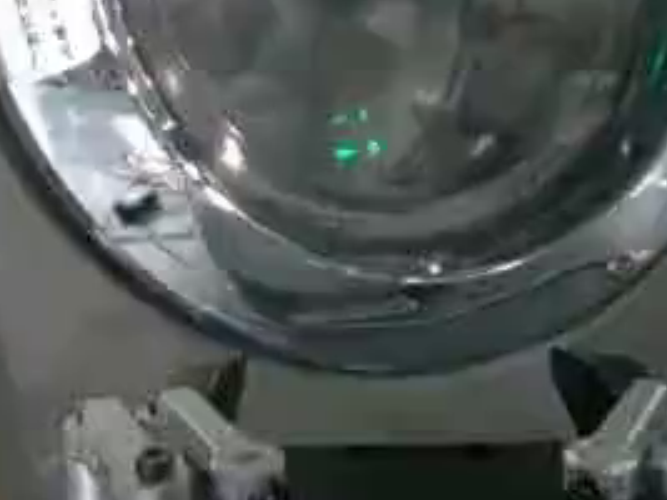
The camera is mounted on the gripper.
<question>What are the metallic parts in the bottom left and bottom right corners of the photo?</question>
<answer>Parts of the robot's gripper</answer>
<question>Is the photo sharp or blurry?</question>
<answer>Blurry</answer>
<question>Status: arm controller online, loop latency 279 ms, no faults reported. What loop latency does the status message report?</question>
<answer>279 ms</answer>
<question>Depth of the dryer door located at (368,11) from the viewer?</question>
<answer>50.8 cm</answer>
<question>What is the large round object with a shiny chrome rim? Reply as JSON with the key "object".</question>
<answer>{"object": "washer or dryer door"}</answer>
